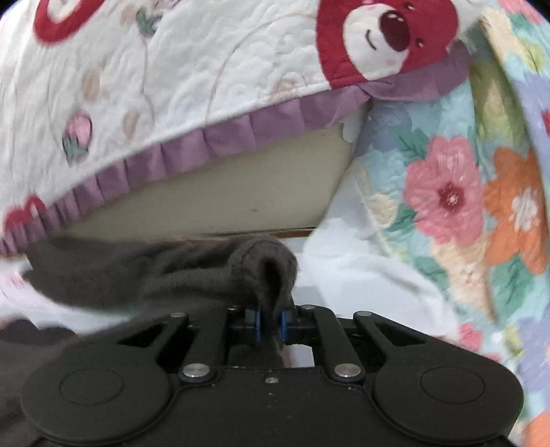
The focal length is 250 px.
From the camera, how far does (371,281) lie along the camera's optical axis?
31.7 centimetres

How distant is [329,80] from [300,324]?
0.888 ft

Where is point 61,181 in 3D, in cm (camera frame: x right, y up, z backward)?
(-35.0, 9.6, -31.8)

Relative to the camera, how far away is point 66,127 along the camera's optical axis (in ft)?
0.899

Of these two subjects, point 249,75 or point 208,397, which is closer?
point 208,397

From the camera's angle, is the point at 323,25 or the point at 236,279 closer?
the point at 236,279

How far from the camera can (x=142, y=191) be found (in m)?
0.361

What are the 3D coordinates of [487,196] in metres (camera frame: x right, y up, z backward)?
(0.330, 0.066, -0.289)

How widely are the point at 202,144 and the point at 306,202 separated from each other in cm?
18.7

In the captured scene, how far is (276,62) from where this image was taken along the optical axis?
0.815ft

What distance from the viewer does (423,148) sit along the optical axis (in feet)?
0.967

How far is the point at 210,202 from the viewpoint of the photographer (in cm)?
39.2

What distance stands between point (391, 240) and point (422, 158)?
128mm

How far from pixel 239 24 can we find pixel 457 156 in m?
0.334

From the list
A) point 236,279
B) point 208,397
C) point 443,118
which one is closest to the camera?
point 208,397

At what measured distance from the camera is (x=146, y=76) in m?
0.256

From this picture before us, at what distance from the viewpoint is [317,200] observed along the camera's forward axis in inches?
16.14

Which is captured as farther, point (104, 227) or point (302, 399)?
point (104, 227)

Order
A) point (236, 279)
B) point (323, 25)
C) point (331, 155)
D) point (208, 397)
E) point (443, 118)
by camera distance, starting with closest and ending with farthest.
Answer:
point (208, 397) → point (236, 279) → point (323, 25) → point (443, 118) → point (331, 155)

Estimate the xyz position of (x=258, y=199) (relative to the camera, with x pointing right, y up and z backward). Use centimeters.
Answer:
(-2.0, 6.2, -39.9)

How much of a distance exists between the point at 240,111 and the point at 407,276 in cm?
29.8

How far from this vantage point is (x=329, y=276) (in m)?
0.322

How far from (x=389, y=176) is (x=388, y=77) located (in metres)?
0.138
